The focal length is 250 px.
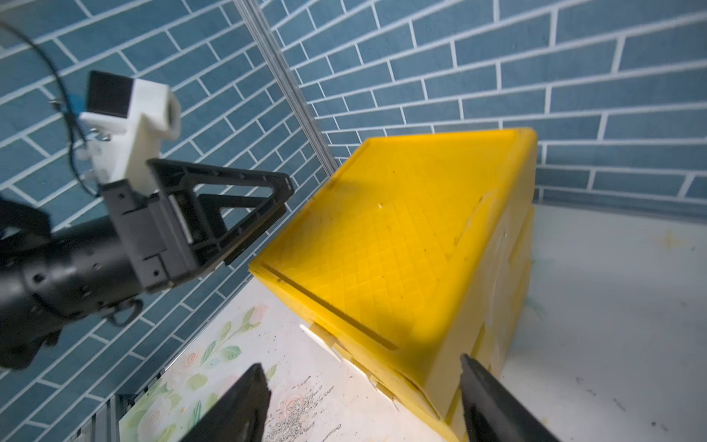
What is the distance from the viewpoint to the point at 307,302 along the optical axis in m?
0.17

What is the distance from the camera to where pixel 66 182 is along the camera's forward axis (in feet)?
1.38

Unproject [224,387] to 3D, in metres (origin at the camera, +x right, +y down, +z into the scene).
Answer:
(-0.227, 0.255, 0.427)

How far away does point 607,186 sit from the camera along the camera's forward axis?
0.38 metres

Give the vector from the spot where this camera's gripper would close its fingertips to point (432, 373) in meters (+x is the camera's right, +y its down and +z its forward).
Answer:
(0.036, 0.015, 0.026)

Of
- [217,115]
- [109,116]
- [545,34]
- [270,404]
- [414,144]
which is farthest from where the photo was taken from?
[217,115]

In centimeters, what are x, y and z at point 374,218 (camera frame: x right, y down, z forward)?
(1.4, -0.7, 20.1)

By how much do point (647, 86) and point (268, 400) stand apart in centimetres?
47.5

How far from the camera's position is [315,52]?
57.8cm

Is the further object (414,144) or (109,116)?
(414,144)

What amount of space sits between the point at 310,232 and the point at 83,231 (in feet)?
0.47

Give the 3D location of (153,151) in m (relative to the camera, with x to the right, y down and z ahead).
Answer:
(-0.166, -0.059, 0.203)

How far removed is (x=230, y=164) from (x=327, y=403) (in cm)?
52.9

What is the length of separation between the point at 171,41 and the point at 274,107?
0.23 meters

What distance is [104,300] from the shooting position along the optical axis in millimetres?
161

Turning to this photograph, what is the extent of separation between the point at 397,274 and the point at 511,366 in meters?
0.24

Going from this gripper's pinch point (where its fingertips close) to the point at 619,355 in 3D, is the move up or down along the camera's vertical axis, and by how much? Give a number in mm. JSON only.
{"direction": "down", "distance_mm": 74}

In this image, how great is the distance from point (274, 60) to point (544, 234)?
67.4cm

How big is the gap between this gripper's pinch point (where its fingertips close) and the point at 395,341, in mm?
41

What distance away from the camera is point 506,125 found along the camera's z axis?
42.3 centimetres

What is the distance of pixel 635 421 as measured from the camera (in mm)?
227

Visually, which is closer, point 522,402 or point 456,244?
point 456,244

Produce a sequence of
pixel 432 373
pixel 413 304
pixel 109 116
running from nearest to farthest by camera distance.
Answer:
pixel 432 373, pixel 413 304, pixel 109 116

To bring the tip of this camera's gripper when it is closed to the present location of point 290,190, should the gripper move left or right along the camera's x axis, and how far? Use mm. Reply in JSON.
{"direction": "left", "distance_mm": 60}

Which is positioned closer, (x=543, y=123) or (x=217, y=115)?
(x=543, y=123)

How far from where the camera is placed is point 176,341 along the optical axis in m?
0.59

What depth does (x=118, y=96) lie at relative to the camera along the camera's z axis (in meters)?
0.18
